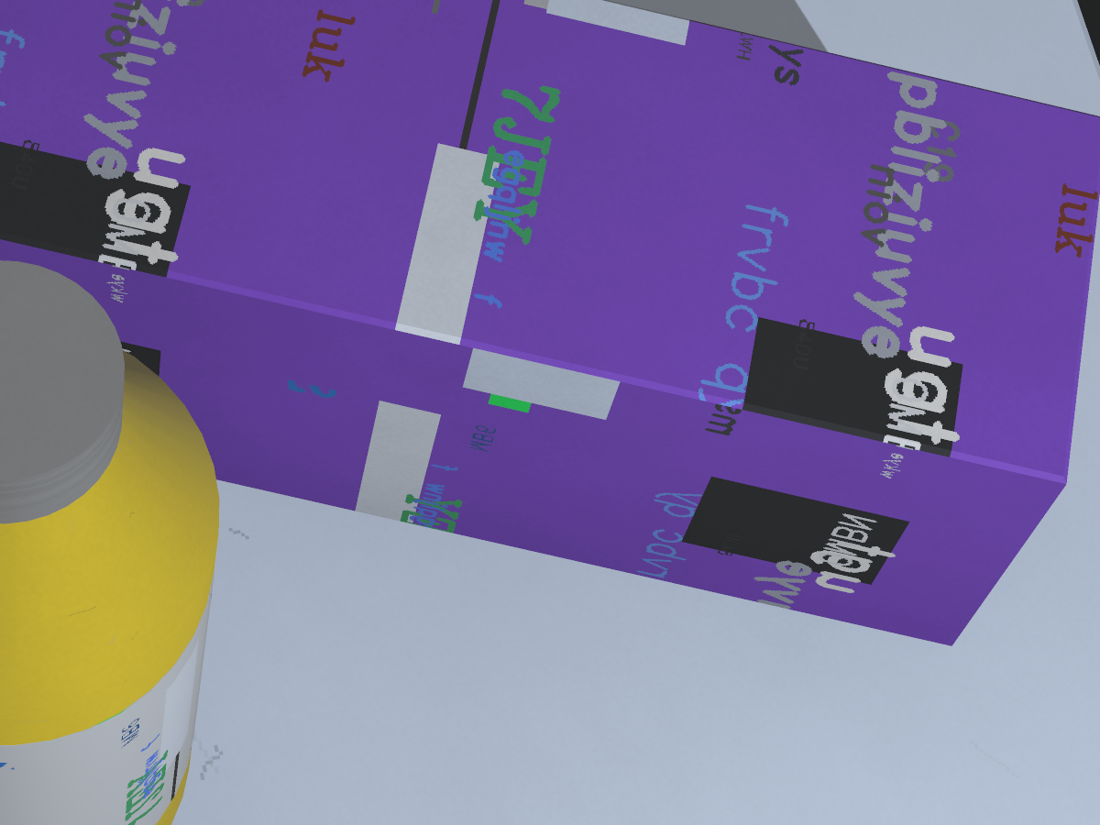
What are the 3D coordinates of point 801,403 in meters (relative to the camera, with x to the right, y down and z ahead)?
(0.038, -0.001, 0.472)

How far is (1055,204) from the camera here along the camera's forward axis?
495mm

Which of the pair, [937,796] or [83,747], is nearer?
[83,747]

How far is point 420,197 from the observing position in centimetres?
47.8

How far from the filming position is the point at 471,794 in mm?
510

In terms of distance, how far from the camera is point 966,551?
500 mm

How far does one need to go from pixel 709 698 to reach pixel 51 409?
0.18m

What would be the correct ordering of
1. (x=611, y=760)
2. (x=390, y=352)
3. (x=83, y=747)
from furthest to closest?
(x=611, y=760)
(x=390, y=352)
(x=83, y=747)

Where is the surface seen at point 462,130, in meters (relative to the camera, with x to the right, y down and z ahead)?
(-0.014, -0.044, 0.485)

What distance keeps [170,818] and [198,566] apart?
0.09 meters

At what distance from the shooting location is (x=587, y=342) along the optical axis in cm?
47.2

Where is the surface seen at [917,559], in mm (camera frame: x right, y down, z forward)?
(60, 24, 506)

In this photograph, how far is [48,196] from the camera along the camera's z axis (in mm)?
469

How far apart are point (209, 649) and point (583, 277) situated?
3.70 inches

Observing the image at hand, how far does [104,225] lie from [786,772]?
0.484 feet

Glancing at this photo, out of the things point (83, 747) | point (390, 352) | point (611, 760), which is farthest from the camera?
point (611, 760)

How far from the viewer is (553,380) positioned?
0.47 metres

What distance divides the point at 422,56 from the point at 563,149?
0.03 meters

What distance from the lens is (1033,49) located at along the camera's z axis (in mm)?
592

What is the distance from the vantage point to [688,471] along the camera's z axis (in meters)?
0.49

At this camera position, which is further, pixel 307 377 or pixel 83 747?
pixel 307 377

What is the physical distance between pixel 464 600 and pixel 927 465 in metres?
0.09

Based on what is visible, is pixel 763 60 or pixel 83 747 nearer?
pixel 83 747
